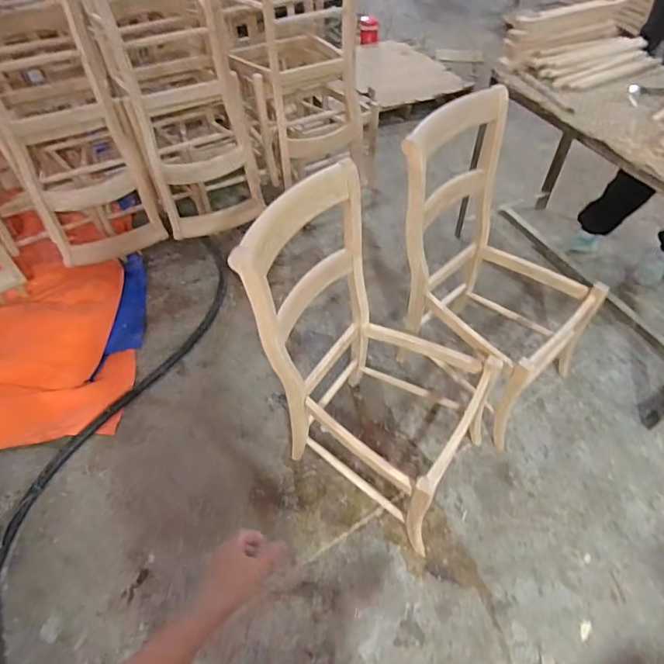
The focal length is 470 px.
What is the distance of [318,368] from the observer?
4.581 ft

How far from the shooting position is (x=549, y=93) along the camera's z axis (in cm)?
157.7

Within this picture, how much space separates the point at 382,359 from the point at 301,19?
1.614 meters

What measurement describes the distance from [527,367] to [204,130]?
1968 millimetres

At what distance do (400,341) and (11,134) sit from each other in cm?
151.2

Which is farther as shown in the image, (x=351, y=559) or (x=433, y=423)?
(x=433, y=423)

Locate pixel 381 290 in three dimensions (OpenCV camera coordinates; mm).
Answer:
(227, -191, 2151)

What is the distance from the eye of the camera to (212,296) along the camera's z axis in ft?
7.106

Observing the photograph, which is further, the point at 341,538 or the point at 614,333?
the point at 614,333

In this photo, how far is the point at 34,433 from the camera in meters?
1.651

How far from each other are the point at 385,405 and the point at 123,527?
965 mm

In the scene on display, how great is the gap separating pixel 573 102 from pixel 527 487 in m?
1.277

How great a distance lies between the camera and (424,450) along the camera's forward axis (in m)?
1.637

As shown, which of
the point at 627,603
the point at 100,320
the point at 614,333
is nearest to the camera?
the point at 627,603

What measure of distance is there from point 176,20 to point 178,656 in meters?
2.509

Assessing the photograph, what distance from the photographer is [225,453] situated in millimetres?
1616

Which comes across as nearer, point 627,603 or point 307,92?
point 627,603

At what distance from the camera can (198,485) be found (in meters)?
1.557

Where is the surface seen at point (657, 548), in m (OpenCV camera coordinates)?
(0.993, 0.662, 1.425)

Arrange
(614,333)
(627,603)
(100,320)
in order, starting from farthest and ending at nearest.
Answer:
1. (100,320)
2. (614,333)
3. (627,603)

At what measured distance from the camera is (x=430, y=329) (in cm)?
196.7

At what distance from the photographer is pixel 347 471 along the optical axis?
157.1 centimetres

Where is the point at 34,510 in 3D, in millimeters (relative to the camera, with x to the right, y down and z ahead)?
(-972, 585, 1527)
